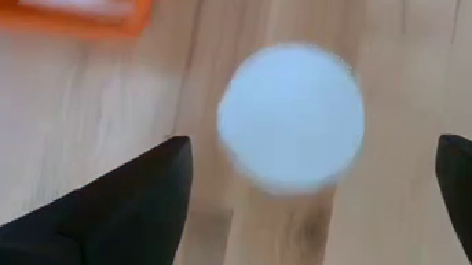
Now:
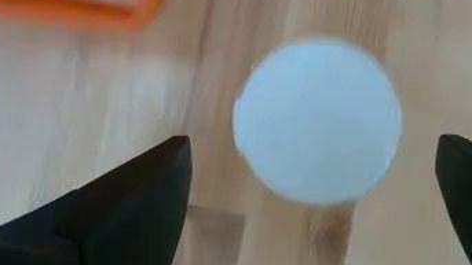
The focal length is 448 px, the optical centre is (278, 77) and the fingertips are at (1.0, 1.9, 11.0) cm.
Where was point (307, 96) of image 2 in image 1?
[284, 95]
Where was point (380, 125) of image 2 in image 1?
[347, 121]
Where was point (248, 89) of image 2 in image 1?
[232, 90]
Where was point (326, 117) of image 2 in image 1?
[301, 114]
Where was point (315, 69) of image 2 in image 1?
[293, 72]
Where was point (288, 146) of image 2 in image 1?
[267, 139]
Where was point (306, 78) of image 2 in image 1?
[282, 79]
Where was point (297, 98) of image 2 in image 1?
[275, 96]
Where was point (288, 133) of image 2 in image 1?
[267, 128]
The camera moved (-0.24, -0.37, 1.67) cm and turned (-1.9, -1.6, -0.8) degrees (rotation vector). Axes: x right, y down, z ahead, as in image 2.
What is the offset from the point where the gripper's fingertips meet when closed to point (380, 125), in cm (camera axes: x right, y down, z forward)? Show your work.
Match in image 1: (347, 121)
Lens distortion: small
Corrected for the turn = (347, 121) rotated by (1.9, 1.6, 0.8) degrees = (359, 107)
Parallax in x = 359 − 380 = -21 px
Pixels from centre = 359 − 278 = 81 px
Depth = (focal length × move right − pixels from centre × move ahead) ÷ parallax = (448 × (-0.24) − 81 × 1.67) ÷ (-21) = (-107.52 − 135.27) ÷ (-21) = -242.79 ÷ (-21) = 11.6 cm
Right of the camera = (x − centre x) × depth ÷ focal length = (380 − 278) × 11.6 ÷ 448 = 2.6 cm
Down from the camera = (y − centre y) × depth ÷ focal length = (125 − 77) × 11.6 ÷ 448 = 1.2 cm
Offset = (right, down, depth) − fingertips = (2.6, 1.2, 11.6) − (1.0, 1.9, 11.0) = (1.6, -0.7, 0.6) cm
Would the fingertips close on that exact spot? maybe
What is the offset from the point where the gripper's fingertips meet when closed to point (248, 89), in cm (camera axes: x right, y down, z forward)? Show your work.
Match in image 1: (232, 90)
Lens distortion: small
Corrected for the turn = (232, 90) rotated by (1.9, 1.6, 0.8) degrees = (245, 75)
Parallax in y = 75 − 89 = -14 px
Pixels from centre = 75 − 77 = -2 px
Depth = (focal length × move down − pixels from centre × move ahead) ÷ parallax = (448 × (-0.37) − (-2) × 1.67) ÷ (-14) = (-165.76 − (-3.34)) ÷ (-14) = -162.42 ÷ (-14) = 11.6 cm
Right of the camera = (x − centre x) × depth ÷ focal length = (248 − 278) × 11.6 ÷ 448 = -0.8 cm
Down from the camera = (y − centre y) × depth ÷ focal length = (89 − 77) × 11.6 ÷ 448 = 0.3 cm
Offset = (right, down, depth) − fingertips = (-0.8, 0.3, 11.6) − (1.0, 1.9, 11.0) = (-1.8, -1.6, 0.6) cm
Would the fingertips close on that exact spot? maybe
